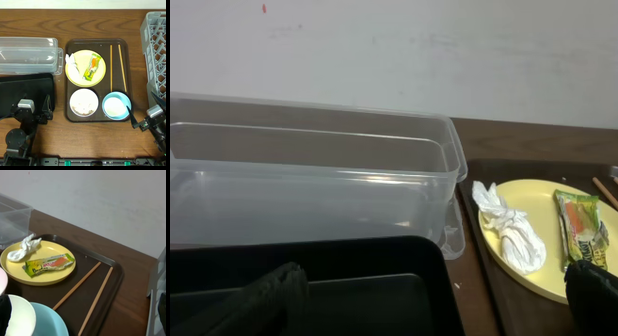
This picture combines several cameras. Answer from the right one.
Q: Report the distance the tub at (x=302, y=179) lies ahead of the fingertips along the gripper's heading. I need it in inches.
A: The tub at (x=302, y=179) is 5.7 inches ahead.
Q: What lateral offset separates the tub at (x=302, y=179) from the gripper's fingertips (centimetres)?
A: Something like 10.6 centimetres left.
